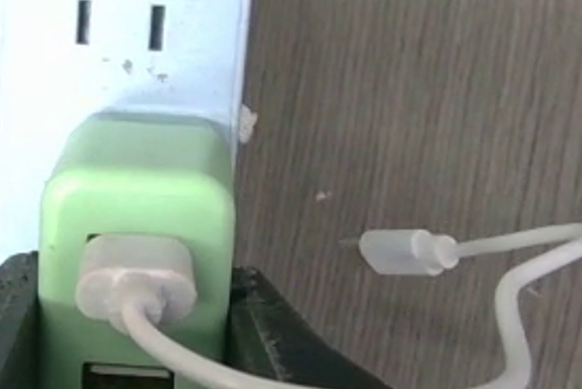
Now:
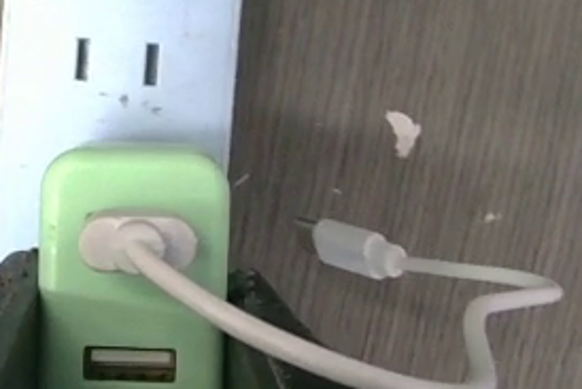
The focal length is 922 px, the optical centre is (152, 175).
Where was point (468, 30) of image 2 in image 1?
[293, 30]
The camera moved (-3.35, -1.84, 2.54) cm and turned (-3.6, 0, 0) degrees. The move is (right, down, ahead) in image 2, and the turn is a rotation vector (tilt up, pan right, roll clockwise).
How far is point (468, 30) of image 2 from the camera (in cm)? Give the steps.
In image 1: (293, 30)
Lens distortion: small
Corrected for the turn = (293, 30) rotated by (3.6, 0, 0) degrees = (295, -30)
Disparity in x = 295 - 468 = -173 px
Pixels from centre = 295 - 152 = 143 px
Depth = (focal length * move right - pixels from centre * move ahead) / disparity = (922 * (-3.35) - 143 * 2.54) / (-173) = (-3088.7 - 363.22) / (-173) = -3451.92 / (-173) = 20.0 cm
